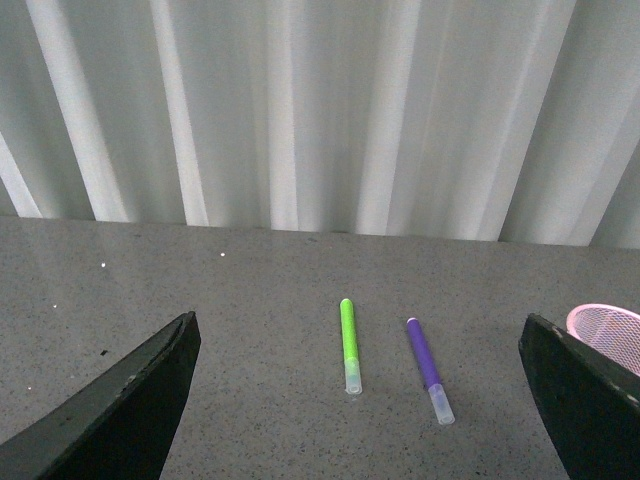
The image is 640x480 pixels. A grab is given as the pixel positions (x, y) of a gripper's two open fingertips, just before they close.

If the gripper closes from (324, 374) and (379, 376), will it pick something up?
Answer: No

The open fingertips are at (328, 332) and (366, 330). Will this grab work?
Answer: Yes

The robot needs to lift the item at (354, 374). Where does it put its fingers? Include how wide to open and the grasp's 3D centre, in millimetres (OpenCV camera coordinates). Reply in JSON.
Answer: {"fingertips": [[333, 343], [365, 343]], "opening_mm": 37, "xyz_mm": [34, 112, 458]}

